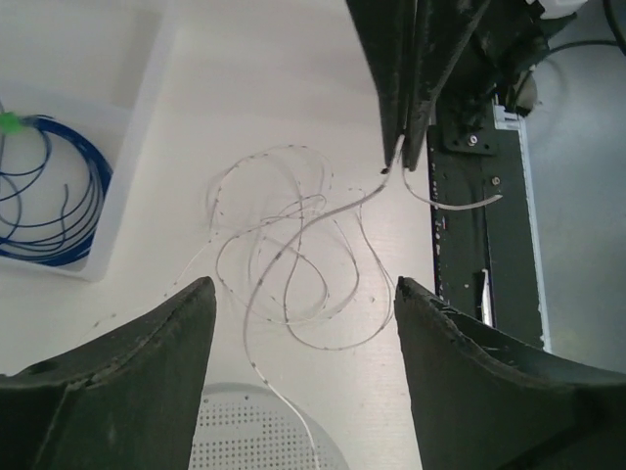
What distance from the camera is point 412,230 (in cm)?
45.2

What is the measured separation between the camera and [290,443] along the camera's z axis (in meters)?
0.314

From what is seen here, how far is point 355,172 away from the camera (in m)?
0.452

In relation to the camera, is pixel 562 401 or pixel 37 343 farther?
pixel 37 343

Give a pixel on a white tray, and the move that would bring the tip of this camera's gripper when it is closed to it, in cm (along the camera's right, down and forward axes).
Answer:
(127,146), offset (-17.3, -10.2, 24.6)

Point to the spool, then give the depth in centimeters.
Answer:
[254, 432], 31.0 centimeters

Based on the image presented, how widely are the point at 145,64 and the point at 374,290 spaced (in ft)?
1.075

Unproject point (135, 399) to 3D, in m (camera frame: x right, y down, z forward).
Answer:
(-0.034, 0.032, 0.079)

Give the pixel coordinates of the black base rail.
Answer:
(479, 225)

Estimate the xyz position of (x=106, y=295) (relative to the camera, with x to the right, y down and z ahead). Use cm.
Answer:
(-18.3, 5.3, 36.9)

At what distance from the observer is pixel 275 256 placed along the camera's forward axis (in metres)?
0.412

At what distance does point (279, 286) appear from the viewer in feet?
1.333

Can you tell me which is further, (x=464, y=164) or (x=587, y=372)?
(x=464, y=164)

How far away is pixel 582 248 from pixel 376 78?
0.471 m

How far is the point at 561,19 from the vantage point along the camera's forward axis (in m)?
0.365

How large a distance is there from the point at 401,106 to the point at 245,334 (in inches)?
11.64

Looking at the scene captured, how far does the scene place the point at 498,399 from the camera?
0.068m

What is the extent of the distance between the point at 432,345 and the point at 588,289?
477 millimetres

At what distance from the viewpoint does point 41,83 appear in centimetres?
39.7

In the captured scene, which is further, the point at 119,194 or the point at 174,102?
the point at 174,102
